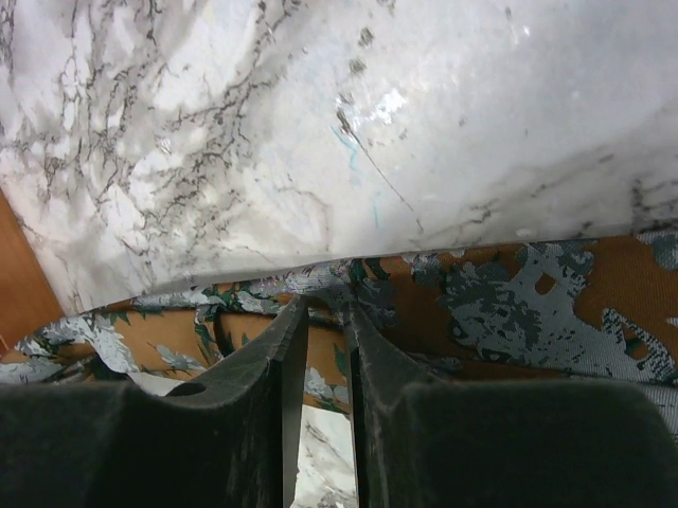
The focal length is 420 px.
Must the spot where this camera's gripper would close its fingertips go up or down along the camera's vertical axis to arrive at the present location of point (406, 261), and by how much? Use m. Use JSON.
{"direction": "up", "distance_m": 0.018}

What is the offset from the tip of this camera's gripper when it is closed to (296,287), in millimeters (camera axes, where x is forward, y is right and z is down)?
(5, -11, -8)

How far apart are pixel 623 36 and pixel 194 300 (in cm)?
17.5

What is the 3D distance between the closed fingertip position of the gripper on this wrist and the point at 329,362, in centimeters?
2.0

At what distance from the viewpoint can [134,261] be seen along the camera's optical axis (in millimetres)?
248

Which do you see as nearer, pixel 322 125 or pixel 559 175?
pixel 559 175

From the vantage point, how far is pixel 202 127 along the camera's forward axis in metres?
0.161

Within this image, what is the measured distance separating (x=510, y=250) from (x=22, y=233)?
41.0 cm

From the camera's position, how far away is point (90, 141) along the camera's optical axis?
0.219m

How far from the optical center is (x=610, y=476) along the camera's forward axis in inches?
1.15

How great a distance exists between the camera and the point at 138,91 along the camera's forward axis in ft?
0.578

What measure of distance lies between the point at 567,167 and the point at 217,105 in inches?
4.64

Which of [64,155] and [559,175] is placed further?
[64,155]

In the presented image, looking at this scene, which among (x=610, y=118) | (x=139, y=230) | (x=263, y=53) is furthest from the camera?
(x=139, y=230)

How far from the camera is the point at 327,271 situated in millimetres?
143

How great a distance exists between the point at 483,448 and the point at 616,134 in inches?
3.20

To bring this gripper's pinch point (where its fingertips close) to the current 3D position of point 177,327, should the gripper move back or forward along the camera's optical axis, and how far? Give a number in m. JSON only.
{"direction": "forward", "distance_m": 0.049}

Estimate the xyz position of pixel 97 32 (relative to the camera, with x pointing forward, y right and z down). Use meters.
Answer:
(0.176, -0.105, -0.097)

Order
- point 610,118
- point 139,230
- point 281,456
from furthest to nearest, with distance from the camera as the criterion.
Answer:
point 139,230 → point 281,456 → point 610,118

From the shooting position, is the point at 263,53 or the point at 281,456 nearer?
the point at 281,456

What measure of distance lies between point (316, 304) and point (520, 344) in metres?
0.071

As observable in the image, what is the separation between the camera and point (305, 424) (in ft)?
0.674

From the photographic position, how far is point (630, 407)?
0.032 m

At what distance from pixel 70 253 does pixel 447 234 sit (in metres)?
0.303

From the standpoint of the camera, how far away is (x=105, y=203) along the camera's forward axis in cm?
23.9

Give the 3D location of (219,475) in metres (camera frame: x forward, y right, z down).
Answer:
(0.060, -0.018, 0.032)

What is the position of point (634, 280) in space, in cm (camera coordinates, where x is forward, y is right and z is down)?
(8.9, 6.4, 0.5)
